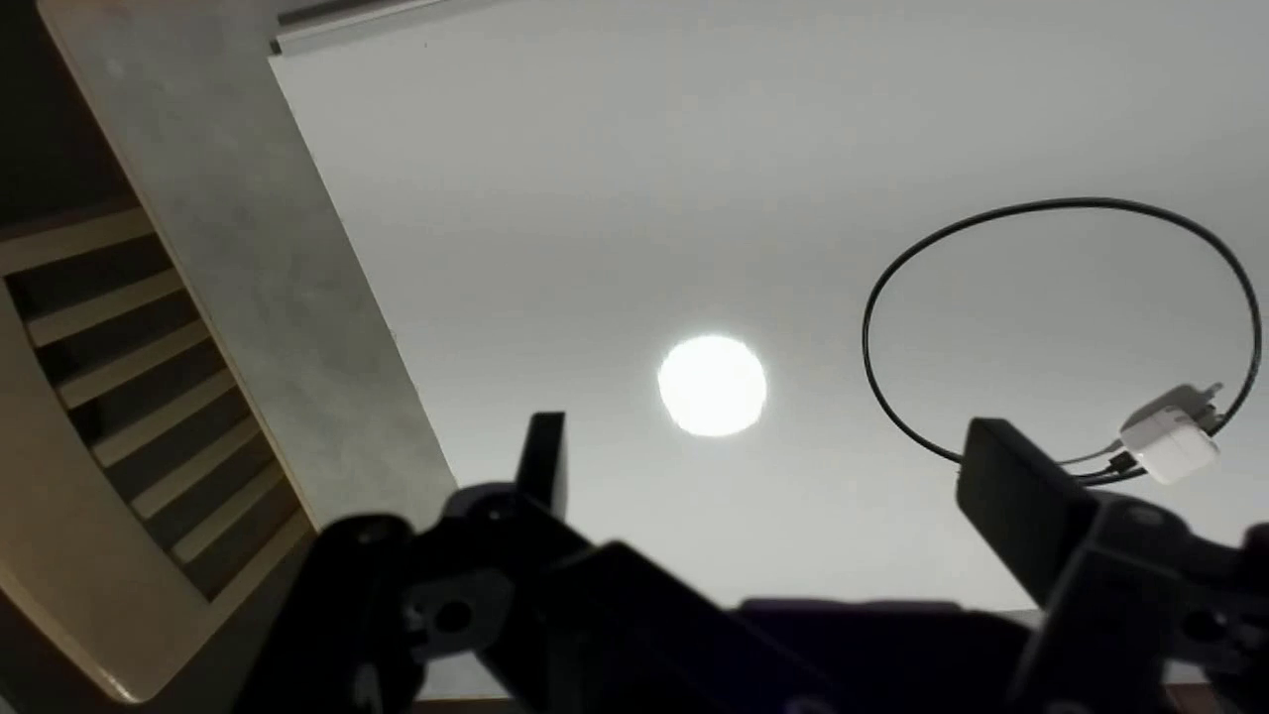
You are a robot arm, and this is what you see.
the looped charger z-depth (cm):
53.7
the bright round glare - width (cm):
8.5
